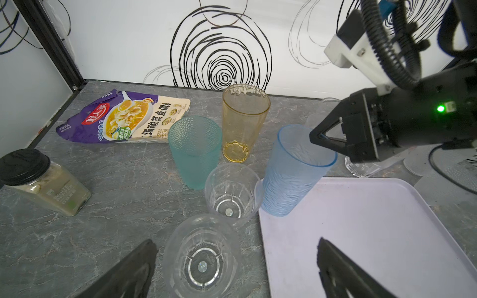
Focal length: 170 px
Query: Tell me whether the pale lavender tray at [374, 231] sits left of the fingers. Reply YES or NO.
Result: NO
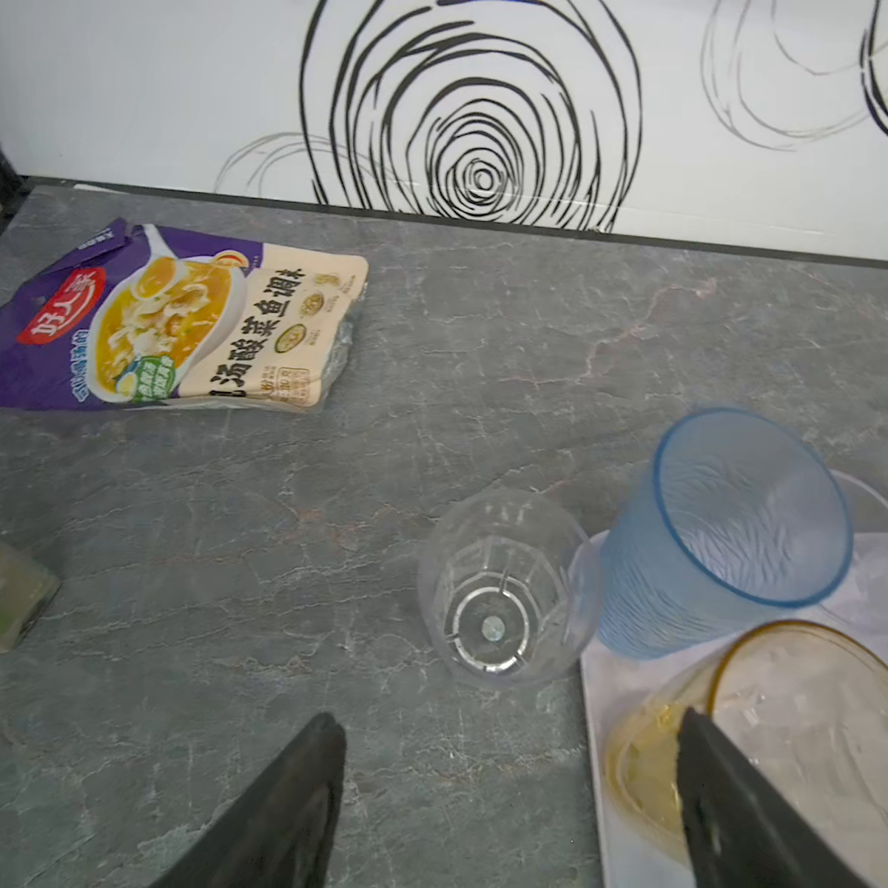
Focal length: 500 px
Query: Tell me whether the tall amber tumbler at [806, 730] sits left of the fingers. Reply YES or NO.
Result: NO
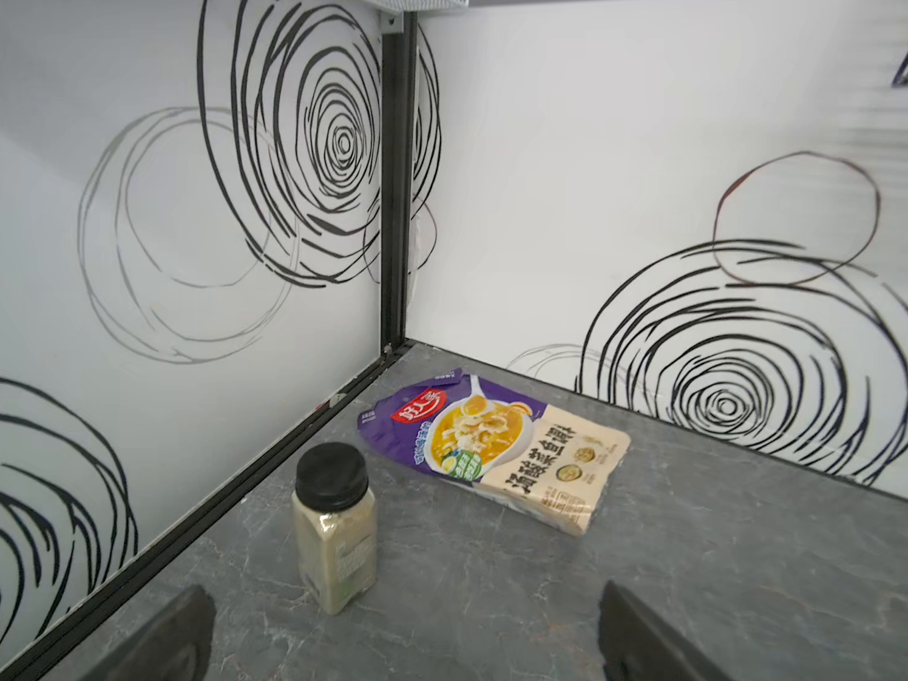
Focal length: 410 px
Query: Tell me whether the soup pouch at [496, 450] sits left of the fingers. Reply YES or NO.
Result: NO
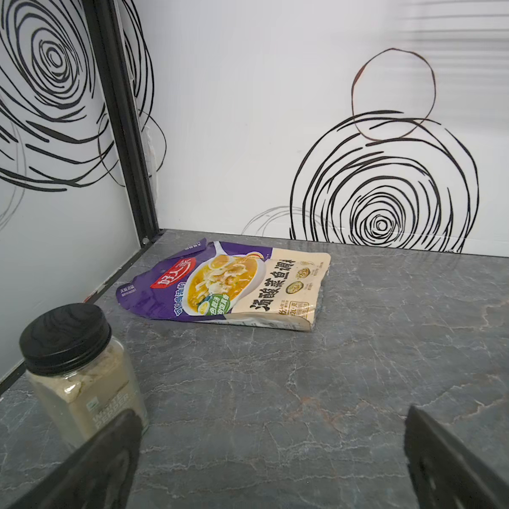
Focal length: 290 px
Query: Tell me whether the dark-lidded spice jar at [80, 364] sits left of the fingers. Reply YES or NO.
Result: YES
